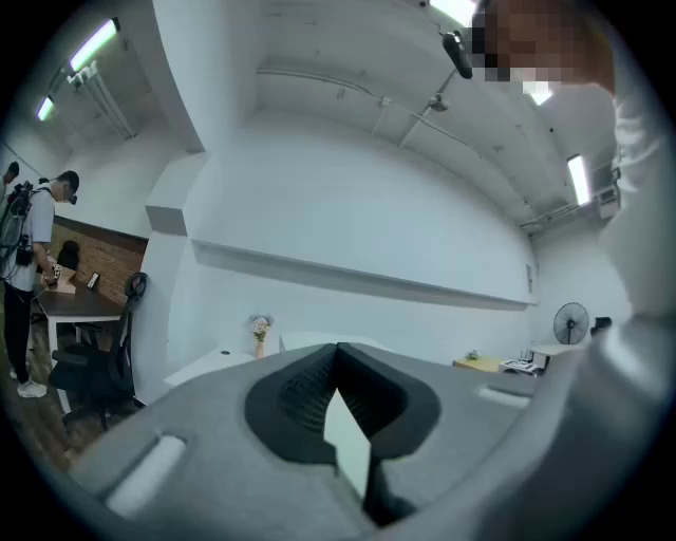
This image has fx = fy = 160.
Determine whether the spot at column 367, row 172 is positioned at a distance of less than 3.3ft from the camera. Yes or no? no
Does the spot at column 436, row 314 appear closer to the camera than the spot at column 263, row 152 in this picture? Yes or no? no
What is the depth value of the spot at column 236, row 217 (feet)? 3.4
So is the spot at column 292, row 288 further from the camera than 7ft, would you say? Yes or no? no
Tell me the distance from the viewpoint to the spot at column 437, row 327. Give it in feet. 4.7
